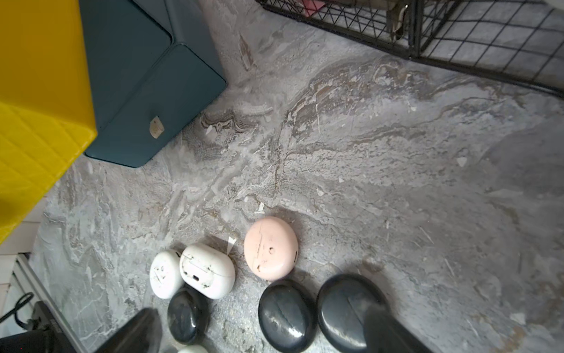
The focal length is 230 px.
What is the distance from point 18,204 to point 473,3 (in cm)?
31.4

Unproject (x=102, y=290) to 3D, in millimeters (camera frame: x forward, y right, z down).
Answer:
(328, -273, 161)

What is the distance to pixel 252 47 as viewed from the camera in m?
0.275

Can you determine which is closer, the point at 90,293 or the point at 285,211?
the point at 285,211

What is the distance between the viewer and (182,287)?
24.1 cm

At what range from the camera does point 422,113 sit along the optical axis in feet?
0.588

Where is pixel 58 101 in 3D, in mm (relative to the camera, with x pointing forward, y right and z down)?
(96, -98, -30)

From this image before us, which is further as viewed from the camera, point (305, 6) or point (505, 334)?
point (305, 6)

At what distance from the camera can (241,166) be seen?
24.9cm

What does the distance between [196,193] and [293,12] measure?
21.1 cm

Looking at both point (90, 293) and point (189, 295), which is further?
point (90, 293)

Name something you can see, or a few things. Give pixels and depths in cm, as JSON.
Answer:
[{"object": "black case", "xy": [345, 314], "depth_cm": 15.7}, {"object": "pink case", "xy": [270, 248], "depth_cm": 19.2}]

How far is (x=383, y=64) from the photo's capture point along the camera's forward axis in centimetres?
20.0

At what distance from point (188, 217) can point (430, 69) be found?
0.872ft

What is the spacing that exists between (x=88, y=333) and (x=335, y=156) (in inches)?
17.09

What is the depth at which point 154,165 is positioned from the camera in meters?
0.327

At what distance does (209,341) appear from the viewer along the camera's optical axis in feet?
0.739

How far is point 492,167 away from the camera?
0.508 ft
